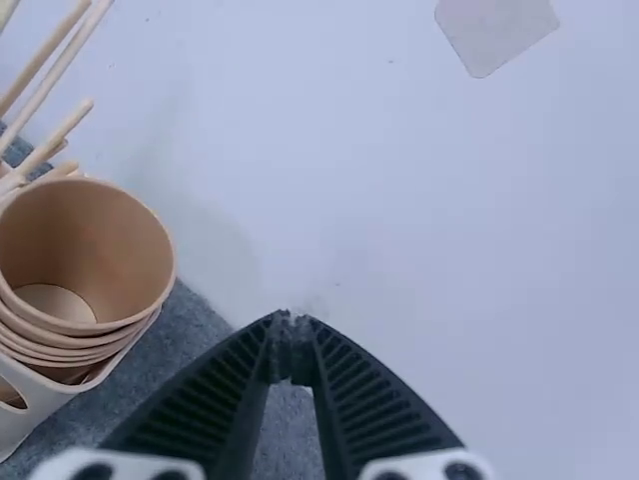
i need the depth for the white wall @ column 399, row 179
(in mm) Approximately 364 millimeters
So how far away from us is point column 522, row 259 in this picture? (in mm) Approximately 374 millimeters
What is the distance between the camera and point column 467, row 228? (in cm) Approximately 37.1 centimeters
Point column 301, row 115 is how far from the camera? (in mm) Approximately 356 millimeters
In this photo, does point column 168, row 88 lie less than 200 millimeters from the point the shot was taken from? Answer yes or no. No
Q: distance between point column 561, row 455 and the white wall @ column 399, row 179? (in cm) Approximately 35.5 centimeters
